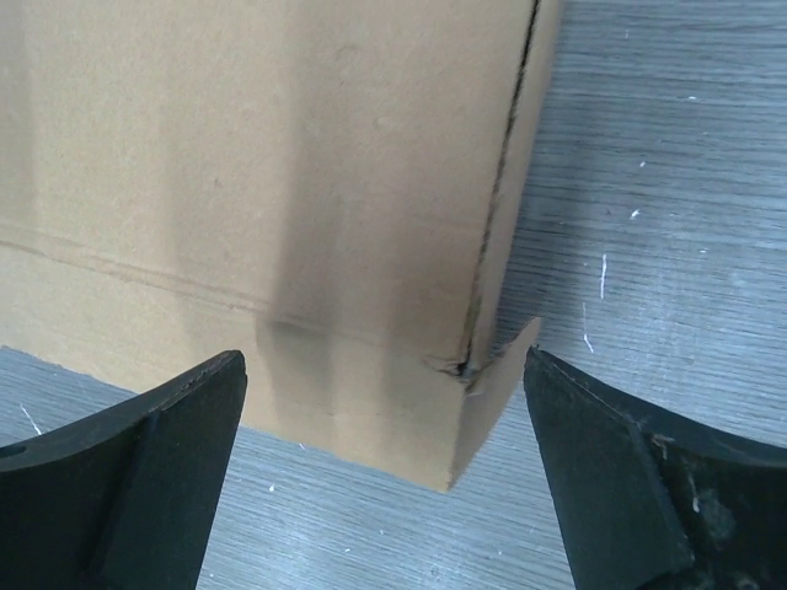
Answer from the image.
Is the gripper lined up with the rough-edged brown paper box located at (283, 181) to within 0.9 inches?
no
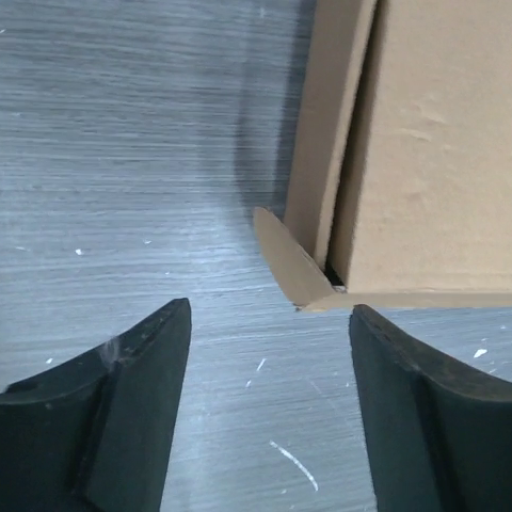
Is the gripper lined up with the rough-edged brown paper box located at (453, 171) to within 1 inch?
no
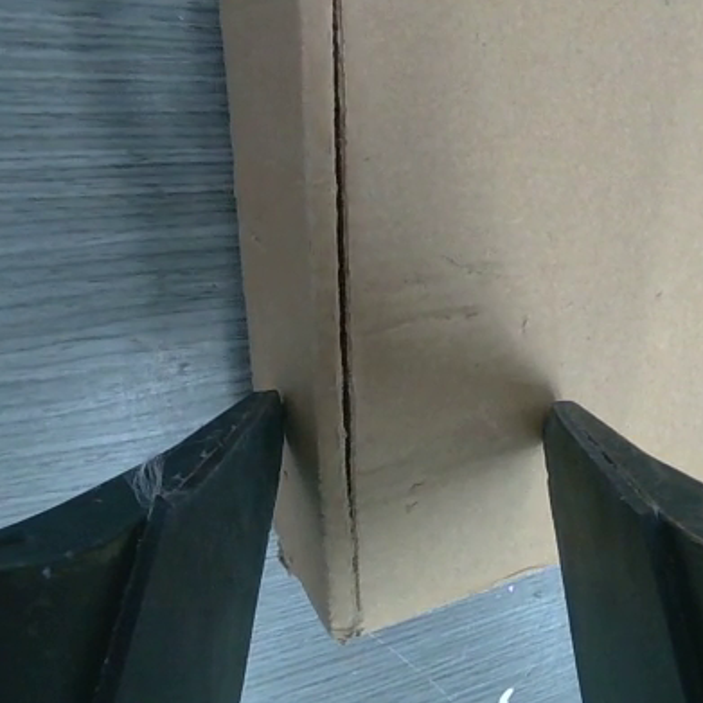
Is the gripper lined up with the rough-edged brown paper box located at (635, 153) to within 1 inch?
no
